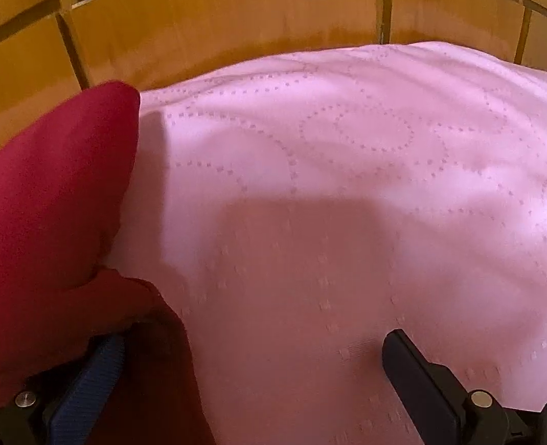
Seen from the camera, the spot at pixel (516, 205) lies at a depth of 6.4 in.
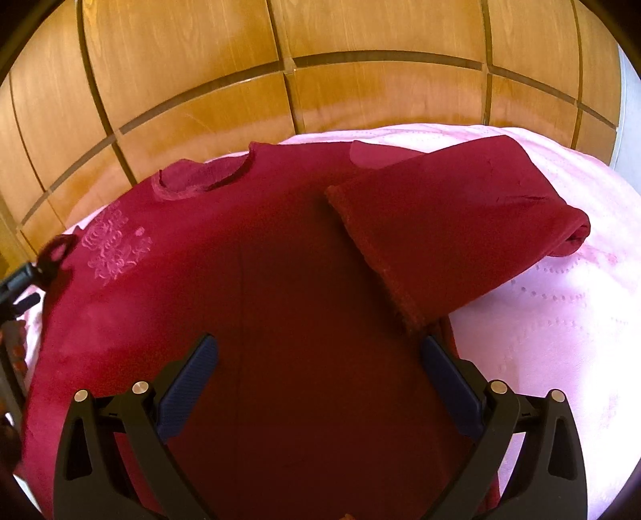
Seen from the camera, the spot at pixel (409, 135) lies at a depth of 11.4 in.
